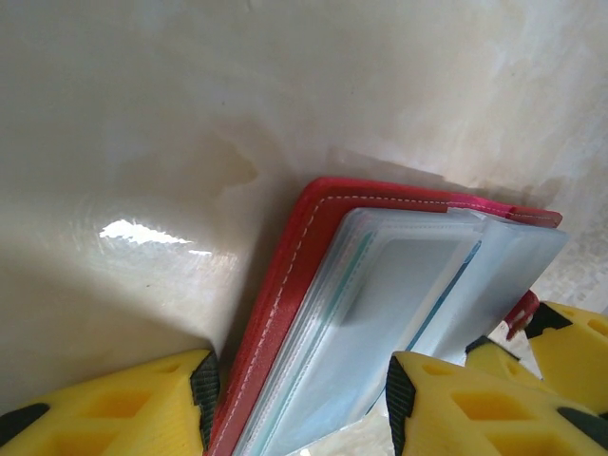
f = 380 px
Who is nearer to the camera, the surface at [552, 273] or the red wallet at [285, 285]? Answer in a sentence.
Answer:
From the camera's viewpoint, the closer of the surface at [552, 273] and the red wallet at [285, 285] is the red wallet at [285, 285].
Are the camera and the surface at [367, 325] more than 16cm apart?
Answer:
no
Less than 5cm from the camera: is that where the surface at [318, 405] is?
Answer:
no
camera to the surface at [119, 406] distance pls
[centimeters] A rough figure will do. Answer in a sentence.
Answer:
From where the picture was taken, the surface at [119, 406] is about 7cm away.
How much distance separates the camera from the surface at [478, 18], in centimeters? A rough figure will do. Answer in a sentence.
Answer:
The estimated depth of the surface at [478, 18] from the camera is 8cm.
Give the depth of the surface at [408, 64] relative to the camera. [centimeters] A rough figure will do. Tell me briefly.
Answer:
The surface at [408, 64] is at a depth of 8cm.
